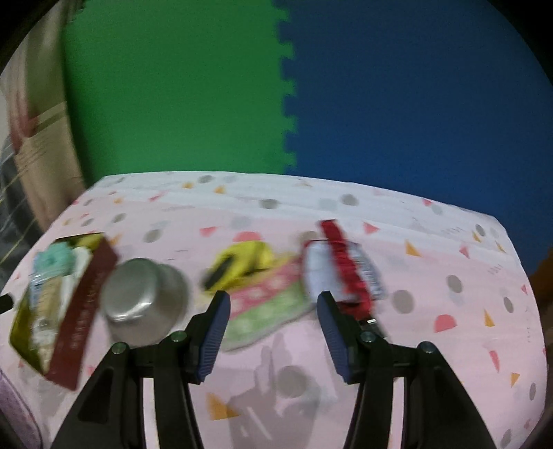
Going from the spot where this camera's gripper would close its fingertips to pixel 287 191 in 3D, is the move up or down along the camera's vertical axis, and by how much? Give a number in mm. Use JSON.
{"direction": "up", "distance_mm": 121}

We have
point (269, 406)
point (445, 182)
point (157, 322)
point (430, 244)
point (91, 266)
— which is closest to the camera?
point (269, 406)

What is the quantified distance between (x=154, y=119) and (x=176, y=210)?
0.894 ft

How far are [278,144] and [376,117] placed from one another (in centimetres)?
19.9

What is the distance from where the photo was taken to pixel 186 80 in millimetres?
326

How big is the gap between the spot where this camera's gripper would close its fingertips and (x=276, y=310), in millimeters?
70

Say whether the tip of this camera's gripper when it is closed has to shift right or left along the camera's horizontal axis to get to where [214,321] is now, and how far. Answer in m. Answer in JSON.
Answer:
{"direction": "left", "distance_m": 0.027}

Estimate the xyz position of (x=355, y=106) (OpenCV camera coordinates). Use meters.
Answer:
(0.145, -0.231, 0.298)

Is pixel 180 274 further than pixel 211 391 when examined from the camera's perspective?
Yes

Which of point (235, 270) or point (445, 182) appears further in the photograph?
point (445, 182)

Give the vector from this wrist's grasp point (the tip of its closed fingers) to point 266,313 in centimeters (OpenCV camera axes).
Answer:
(-0.7, 3.3, 6.1)

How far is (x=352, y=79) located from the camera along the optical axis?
0.264 m

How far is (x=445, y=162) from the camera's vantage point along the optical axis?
0.968ft

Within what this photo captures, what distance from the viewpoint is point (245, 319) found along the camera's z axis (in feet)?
0.604

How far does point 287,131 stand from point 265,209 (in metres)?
0.166

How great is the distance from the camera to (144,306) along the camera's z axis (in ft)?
0.575

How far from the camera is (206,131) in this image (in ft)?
1.314

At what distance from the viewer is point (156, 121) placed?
40.3cm

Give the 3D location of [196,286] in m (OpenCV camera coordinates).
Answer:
(-0.091, 0.057, 0.238)

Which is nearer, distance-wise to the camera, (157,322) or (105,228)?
(157,322)

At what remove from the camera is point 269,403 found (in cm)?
14.4

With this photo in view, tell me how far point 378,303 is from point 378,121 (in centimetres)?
30.4

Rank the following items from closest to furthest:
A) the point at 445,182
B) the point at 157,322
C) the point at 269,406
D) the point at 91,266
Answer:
the point at 269,406, the point at 157,322, the point at 91,266, the point at 445,182

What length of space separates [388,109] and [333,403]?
1.388 ft

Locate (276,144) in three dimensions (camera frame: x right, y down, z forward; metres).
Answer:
(0.007, -0.188, 0.393)

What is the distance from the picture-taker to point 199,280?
0.244m

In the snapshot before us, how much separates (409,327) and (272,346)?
0.149 m
